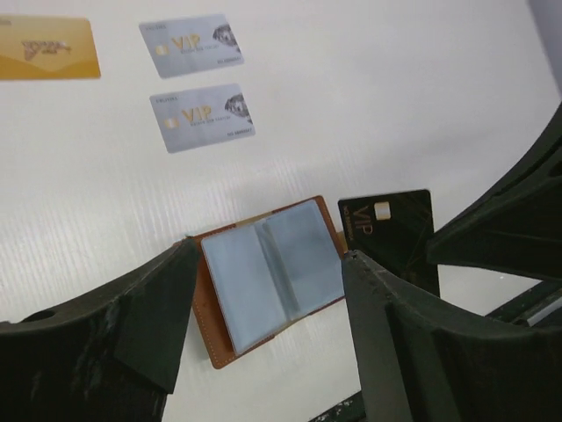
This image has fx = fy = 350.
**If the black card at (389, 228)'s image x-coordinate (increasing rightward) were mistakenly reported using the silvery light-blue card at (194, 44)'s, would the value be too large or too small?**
Too small

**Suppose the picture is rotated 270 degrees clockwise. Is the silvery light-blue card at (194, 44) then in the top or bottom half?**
Bottom

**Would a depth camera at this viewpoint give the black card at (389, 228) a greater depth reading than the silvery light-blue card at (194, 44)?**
No

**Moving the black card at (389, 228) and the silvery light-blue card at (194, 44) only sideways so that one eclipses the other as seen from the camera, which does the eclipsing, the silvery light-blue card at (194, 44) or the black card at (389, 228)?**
The black card

